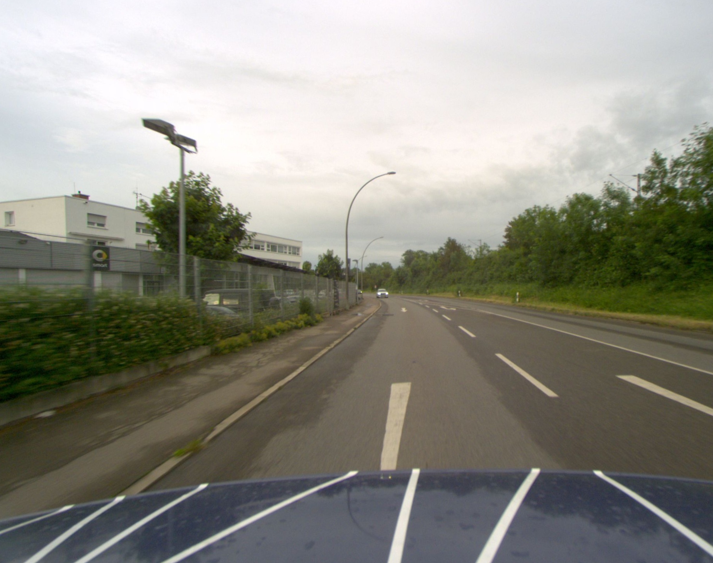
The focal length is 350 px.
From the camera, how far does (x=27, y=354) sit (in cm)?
490

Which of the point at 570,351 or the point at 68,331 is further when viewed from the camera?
the point at 570,351

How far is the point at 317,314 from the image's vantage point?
17934 millimetres

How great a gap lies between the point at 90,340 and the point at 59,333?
43 centimetres

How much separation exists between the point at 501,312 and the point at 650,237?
8.51m

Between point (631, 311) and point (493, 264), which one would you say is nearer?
point (631, 311)

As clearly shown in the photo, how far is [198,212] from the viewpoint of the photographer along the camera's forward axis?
11633mm

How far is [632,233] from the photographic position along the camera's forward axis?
16.1 metres

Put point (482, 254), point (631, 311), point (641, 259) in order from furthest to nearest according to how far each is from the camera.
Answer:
point (482, 254) > point (641, 259) > point (631, 311)

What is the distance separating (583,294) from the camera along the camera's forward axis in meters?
19.4

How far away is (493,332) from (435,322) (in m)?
4.52

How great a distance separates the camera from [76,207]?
3914 cm

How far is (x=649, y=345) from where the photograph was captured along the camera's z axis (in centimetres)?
758

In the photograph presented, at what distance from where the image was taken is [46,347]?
16.9 feet

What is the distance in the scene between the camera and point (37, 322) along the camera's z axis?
4.98 meters

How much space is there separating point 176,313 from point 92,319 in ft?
6.29

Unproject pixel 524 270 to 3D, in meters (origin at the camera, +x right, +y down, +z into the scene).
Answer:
(16.53, -1.07, 32.01)

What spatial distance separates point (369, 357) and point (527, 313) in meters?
13.2

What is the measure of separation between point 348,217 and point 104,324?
20944mm

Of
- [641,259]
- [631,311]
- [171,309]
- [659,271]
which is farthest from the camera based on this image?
[641,259]

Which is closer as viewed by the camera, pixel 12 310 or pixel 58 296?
pixel 12 310

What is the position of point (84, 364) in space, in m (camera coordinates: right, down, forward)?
(-3.53, 1.13, 5.44)

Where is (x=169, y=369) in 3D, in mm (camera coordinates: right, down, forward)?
(-3274, 1610, 7086)
